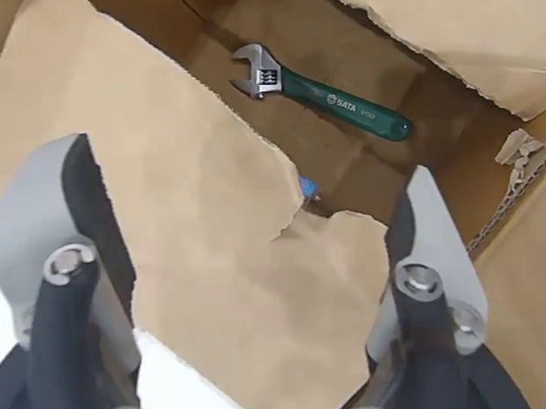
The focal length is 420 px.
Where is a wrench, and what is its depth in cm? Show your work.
Position in the image: (269, 75)
Endpoints: (250, 68), (397, 141)
Apparent span = √((397 − 250)² + (141 − 68)²) = 164 px
Real span ≈ 13.3 cm
Depth = focal length × real span ÷ apparent span = 420 × 13.3 ÷ 164 = 34.1 cm
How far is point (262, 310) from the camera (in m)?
0.195
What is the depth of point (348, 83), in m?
0.347
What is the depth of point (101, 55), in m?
0.201
